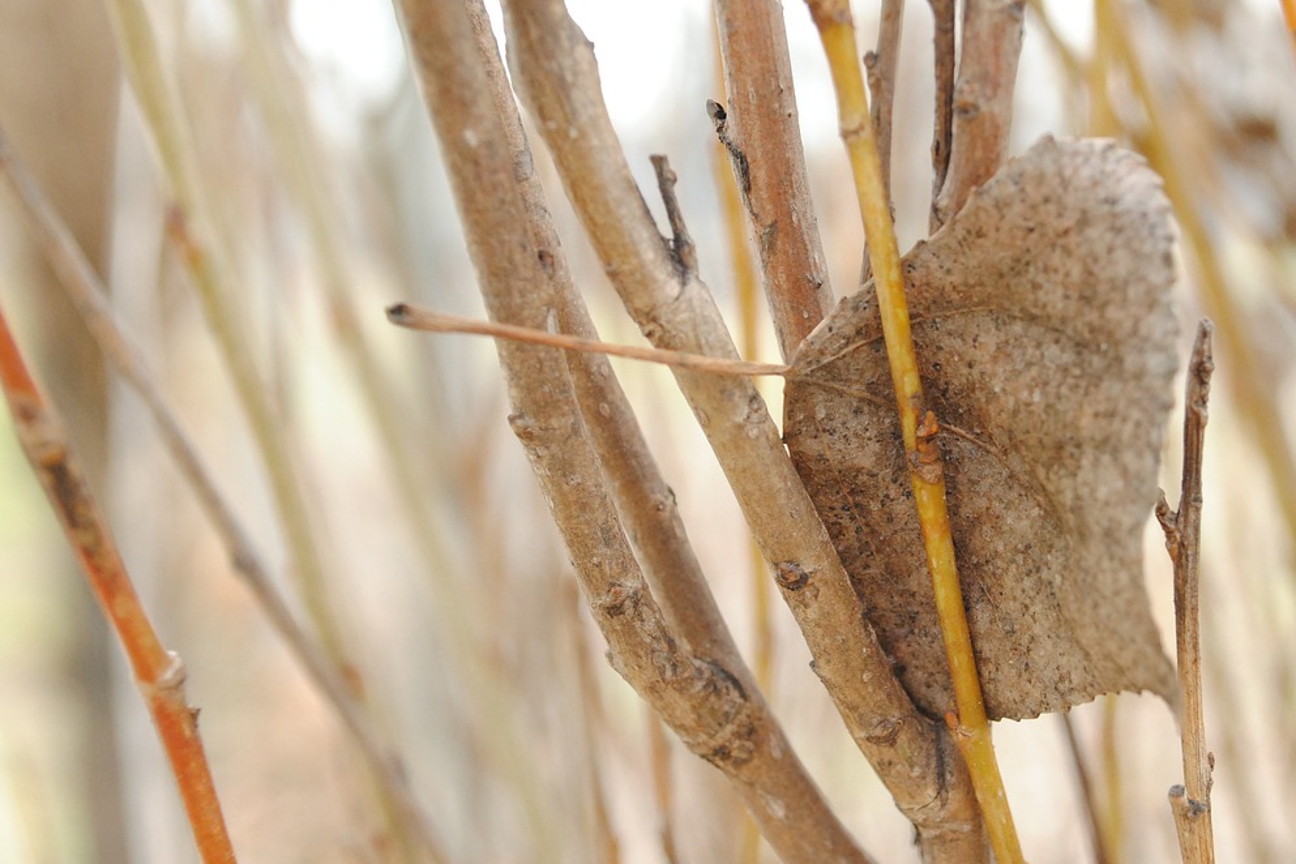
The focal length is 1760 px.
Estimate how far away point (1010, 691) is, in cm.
20.2
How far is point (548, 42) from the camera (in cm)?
17.8
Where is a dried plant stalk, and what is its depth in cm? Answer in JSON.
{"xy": [1190, 676], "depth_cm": 20.3}
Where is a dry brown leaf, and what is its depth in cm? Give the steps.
Position in the image: (1014, 432)
Edge pixels: (989, 709), (1044, 142)
Span in pixels = √((1044 - 989)² + (709 - 142)²) = 570 px
True span ≈ 6.3 cm
Depth = focal length · true span / span in pixels = 1760 · 6.3 / 570 = 19.5 cm
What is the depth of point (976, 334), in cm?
19.9
